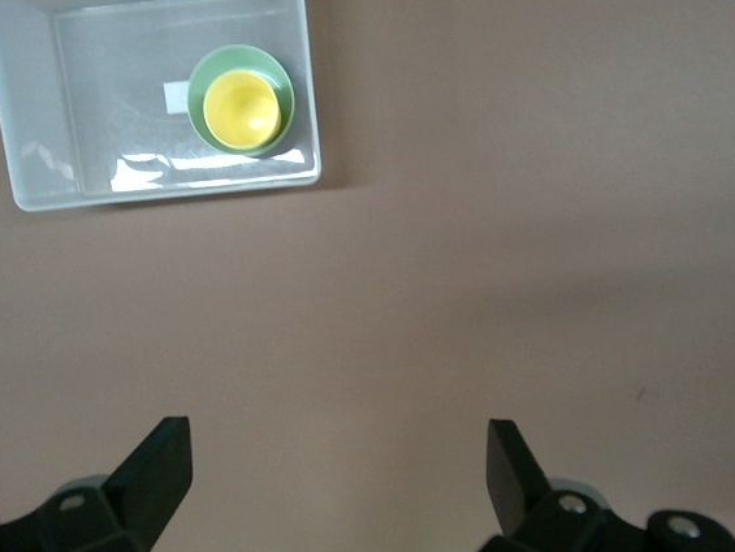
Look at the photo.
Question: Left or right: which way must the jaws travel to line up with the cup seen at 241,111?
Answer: Left

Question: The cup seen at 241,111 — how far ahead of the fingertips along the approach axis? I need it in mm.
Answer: 380 mm

